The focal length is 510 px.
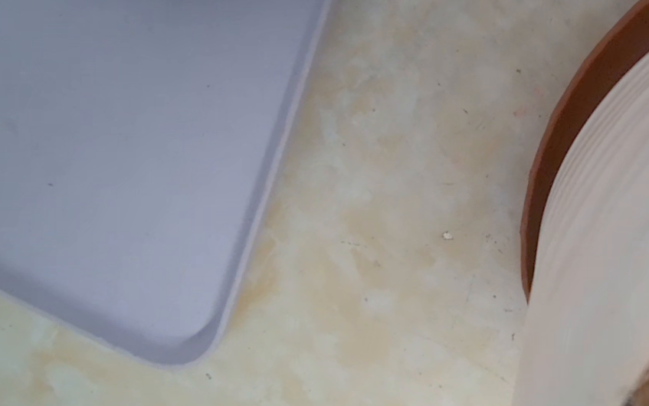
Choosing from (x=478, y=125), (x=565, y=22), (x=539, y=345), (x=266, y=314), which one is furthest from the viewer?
(x=266, y=314)

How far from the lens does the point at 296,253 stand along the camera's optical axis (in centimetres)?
25.1

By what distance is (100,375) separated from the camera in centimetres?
31.3

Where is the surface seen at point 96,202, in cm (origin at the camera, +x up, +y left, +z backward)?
(-0.1, 9.5, -27.7)

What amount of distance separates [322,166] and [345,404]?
11.5 centimetres

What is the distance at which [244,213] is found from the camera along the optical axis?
0.828 ft

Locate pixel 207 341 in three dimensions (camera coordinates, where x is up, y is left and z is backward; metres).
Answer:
(-0.063, 0.051, -0.278)

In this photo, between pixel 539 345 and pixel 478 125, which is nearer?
pixel 539 345

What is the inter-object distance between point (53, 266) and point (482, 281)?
20.3cm

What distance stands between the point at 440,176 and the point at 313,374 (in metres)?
0.12

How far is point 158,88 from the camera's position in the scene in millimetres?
249

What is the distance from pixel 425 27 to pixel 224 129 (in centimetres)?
9.5

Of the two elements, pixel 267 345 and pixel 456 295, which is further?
pixel 267 345

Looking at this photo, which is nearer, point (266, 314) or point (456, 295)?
point (456, 295)

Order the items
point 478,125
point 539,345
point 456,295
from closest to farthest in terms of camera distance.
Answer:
point 539,345 → point 478,125 → point 456,295

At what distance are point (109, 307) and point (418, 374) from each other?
151mm

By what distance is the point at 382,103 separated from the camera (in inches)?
8.56

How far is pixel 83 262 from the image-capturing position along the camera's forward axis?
290 mm

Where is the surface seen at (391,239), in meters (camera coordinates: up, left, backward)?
(-0.016, -0.031, -0.233)

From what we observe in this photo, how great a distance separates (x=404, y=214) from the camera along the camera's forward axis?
0.23 m

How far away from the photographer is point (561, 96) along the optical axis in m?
0.17

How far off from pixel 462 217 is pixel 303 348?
0.336 feet

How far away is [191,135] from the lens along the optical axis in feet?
0.82
